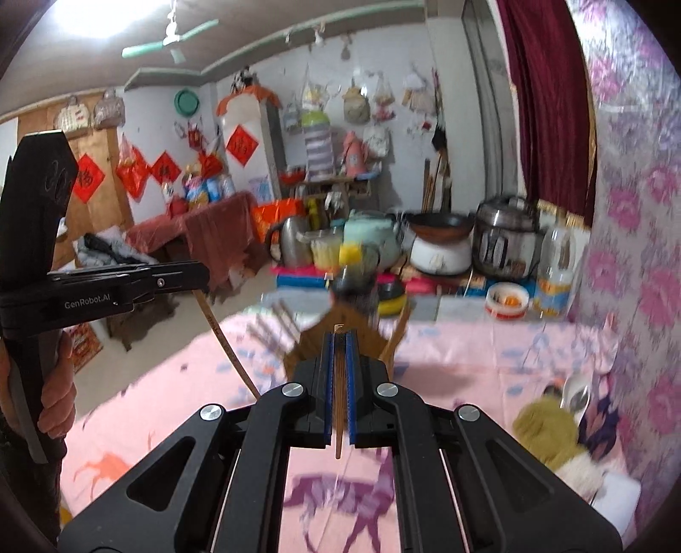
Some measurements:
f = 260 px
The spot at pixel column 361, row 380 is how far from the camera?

Around 0.08 metres.

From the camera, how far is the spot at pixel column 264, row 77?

Approximately 2.14 metres.

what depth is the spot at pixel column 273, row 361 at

It's about 0.54 metres away.

